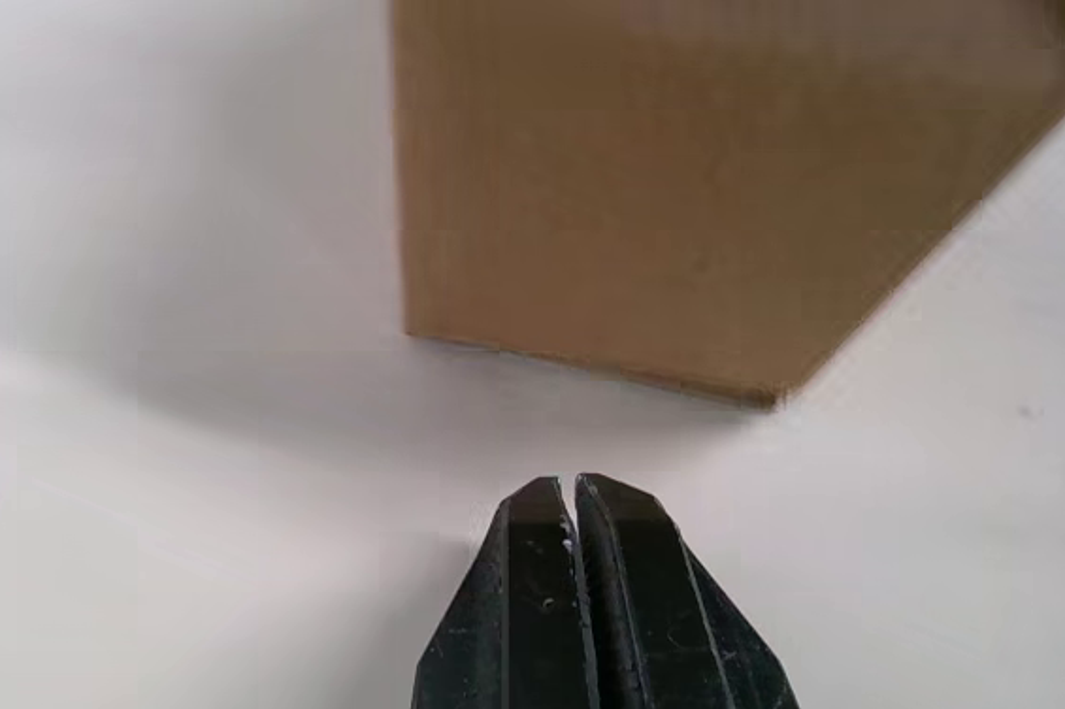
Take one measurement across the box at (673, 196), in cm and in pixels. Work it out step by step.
Physical size ≈ 6.5 cm
Opposite edges: (400, 196), (981, 196)
Size in pixels = 981 - 400 = 581 px
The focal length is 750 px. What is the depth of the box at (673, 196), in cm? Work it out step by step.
Depth = focal length * physical size / size in pixels = 750 * 6.5 / 581 = 8.4 cm
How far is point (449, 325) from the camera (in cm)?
11.9
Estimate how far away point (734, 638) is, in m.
0.07
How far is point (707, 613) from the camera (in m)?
0.07
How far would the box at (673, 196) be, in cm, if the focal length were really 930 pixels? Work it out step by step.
Depth = focal length * physical size / size in pixels = 930 * 6.5 / 581 = 10.4 cm
